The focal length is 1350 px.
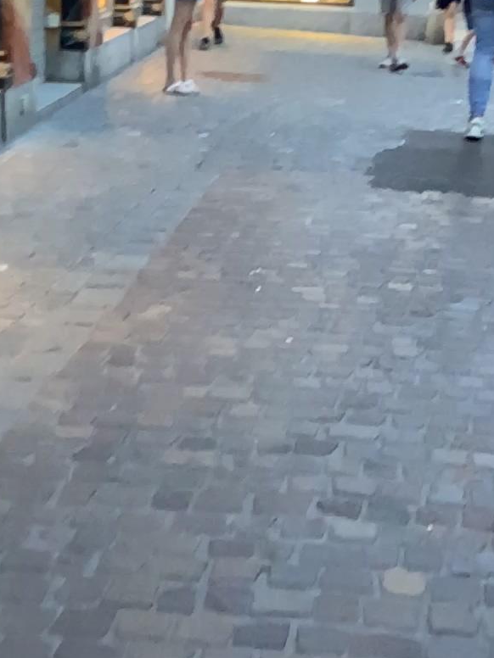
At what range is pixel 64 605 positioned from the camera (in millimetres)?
2558

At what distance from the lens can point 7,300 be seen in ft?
15.0

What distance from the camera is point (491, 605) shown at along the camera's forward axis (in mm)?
2577

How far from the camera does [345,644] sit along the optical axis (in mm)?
2427

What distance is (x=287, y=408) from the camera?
142 inches

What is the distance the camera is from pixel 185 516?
294cm
